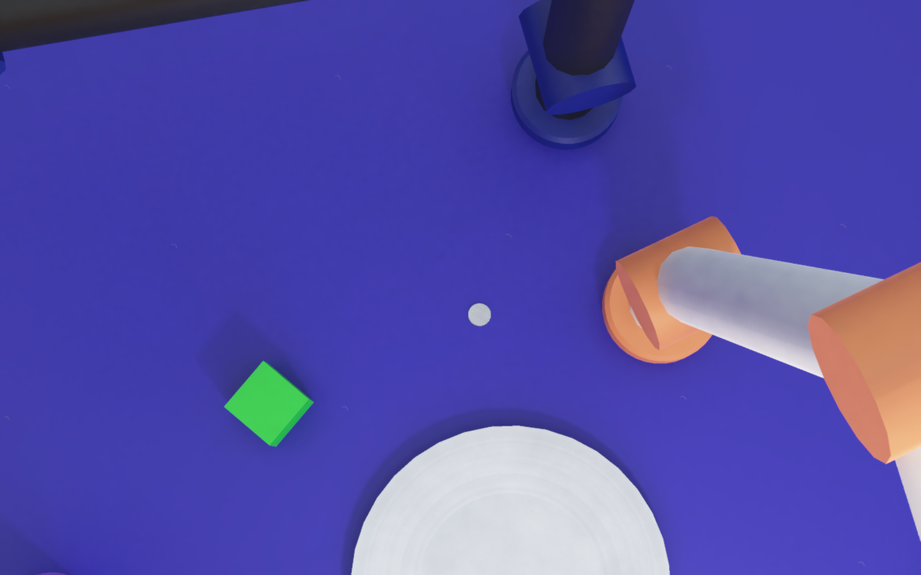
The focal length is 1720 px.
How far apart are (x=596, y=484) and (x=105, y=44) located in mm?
576

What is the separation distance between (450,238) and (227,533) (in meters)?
0.317

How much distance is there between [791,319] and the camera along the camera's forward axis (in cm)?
90.8

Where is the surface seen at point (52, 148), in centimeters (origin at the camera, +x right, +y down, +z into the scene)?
(-35.7, -12.2, 150.6)

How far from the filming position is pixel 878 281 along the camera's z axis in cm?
84.1

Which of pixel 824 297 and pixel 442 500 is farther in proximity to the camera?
pixel 442 500

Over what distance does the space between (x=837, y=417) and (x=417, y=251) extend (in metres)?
0.388

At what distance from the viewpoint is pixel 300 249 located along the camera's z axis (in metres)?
1.495

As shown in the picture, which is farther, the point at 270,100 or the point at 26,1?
the point at 270,100

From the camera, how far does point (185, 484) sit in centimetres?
147.2

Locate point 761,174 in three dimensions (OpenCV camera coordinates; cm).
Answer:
(26.3, -9.9, 150.2)

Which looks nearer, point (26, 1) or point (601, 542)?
point (26, 1)

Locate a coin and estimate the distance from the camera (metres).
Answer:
(479, 314), 1.486 metres

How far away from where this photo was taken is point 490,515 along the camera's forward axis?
146.5 centimetres

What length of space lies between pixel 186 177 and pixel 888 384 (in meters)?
0.877

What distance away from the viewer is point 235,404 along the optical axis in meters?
1.430

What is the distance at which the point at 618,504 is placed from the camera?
145.5cm

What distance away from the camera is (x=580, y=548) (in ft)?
4.795
